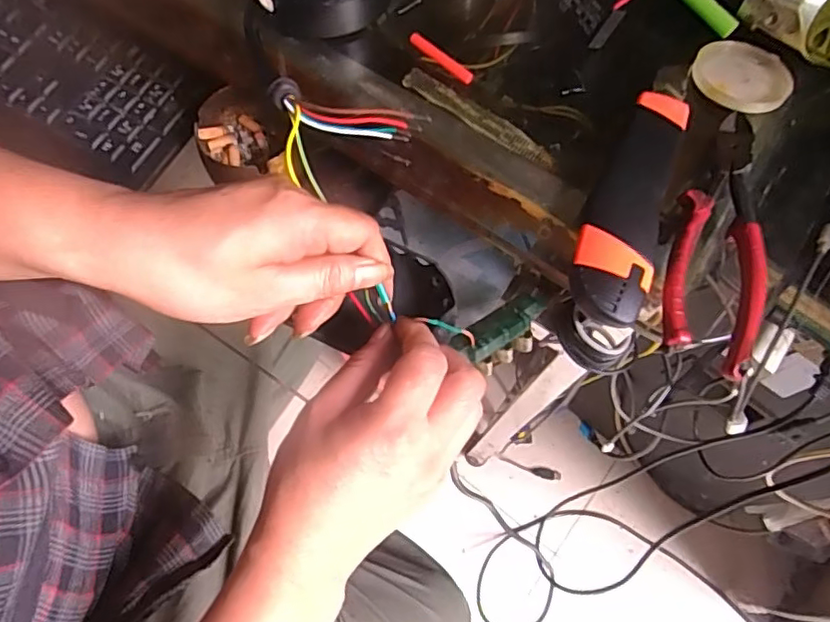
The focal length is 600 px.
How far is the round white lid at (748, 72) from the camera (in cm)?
35.0
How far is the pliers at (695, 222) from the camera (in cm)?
31.0
